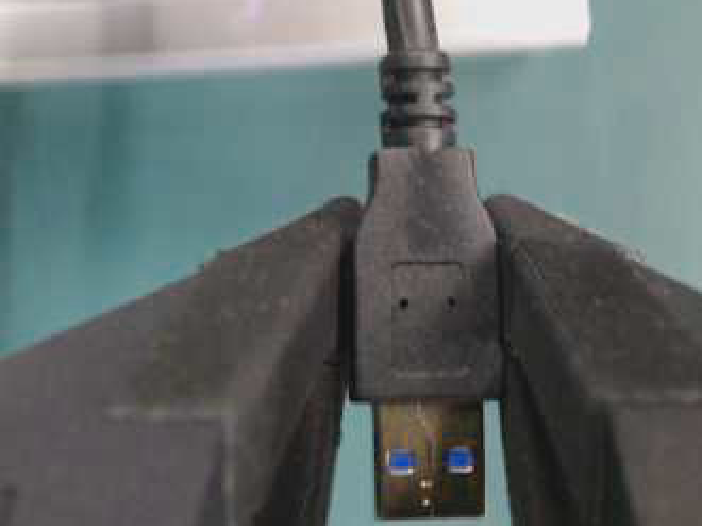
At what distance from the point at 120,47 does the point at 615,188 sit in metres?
0.090

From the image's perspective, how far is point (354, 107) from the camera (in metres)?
0.222

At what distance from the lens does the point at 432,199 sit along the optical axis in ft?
0.477

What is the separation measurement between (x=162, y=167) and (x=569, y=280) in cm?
11.5

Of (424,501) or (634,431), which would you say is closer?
(634,431)

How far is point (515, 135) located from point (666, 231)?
3.2 cm

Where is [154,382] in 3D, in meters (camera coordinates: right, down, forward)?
(-0.013, 0.008, 0.089)

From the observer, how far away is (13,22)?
0.186 metres

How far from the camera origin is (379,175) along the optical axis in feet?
0.480

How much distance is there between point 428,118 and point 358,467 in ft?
0.300

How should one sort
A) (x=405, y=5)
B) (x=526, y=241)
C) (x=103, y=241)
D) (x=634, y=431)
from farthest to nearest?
(x=103, y=241)
(x=405, y=5)
(x=526, y=241)
(x=634, y=431)

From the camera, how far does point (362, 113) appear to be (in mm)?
222

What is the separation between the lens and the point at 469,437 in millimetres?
148

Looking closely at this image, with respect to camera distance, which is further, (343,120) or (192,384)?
(343,120)

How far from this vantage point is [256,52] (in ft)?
0.627

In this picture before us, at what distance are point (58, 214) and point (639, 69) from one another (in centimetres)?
10.0

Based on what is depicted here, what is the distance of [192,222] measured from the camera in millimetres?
219

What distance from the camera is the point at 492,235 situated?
0.473 feet

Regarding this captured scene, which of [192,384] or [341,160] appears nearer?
[192,384]

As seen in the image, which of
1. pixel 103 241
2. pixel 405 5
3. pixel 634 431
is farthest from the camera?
pixel 103 241

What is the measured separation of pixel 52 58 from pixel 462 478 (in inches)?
3.28

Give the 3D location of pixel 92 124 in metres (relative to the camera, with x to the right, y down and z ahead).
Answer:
(-0.041, -0.022, 0.215)

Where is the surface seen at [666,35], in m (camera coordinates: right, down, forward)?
(0.054, -0.039, 0.229)
